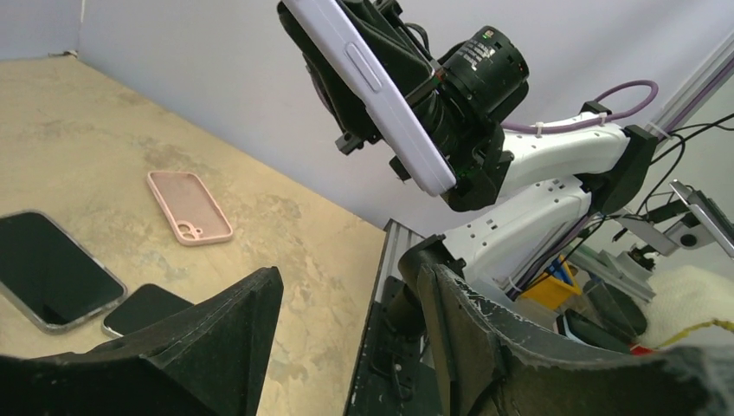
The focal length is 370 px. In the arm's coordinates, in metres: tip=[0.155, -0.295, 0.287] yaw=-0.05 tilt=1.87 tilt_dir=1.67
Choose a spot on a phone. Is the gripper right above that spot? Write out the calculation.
Phone: at (151, 303)
Where the gripper would land: below the picture
Gap right in the picture ≈ -0.120 m
Gap up in the picture ≈ 0.178 m
Picture right, in the arm's axes = (cos(yaw), sin(yaw)) = (cos(-0.05), sin(-0.05)) = (0.999, -0.050)
Picture up, in the arm's axes = (-sin(yaw), cos(yaw)) = (0.050, 0.999)
Move = gap right * picture right + gap up * picture up = -0.120 * (0.999, -0.050) + 0.178 * (0.050, 0.999) = (-0.111, 0.184) m
New position = tip + move = (0.155, -0.295) + (-0.111, 0.184) = (0.044, -0.111) m
Length of the move = sqrt((-0.111)^2 + 0.184^2) = 0.215 m
Lined up (within 0.02 m)? 0.215 >= 0.02, so no
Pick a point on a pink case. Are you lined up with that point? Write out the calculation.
Pink case: at (197, 220)
Where the gripper would land: below the picture
Gap right in the picture ≈ -0.137 m
Gap up in the picture ≈ 0.339 m
Picture right, in the arm's axes = (cos(yaw), sin(yaw)) = (cos(-0.05), sin(-0.05)) = (0.999, -0.050)
Picture up, in the arm's axes = (-sin(yaw), cos(yaw)) = (0.050, 0.999)
Move = gap right * picture right + gap up * picture up = -0.137 * (0.999, -0.050) + 0.339 * (0.050, 0.999) = (-0.120, 0.346) m
New position = tip + move = (0.155, -0.295) + (-0.120, 0.346) = (0.035, 0.051) m
Length of the move = sqrt((-0.120)^2 + 0.346^2) = 0.366 m
Lined up (within 0.02 m)? 0.366 >= 0.02, so no
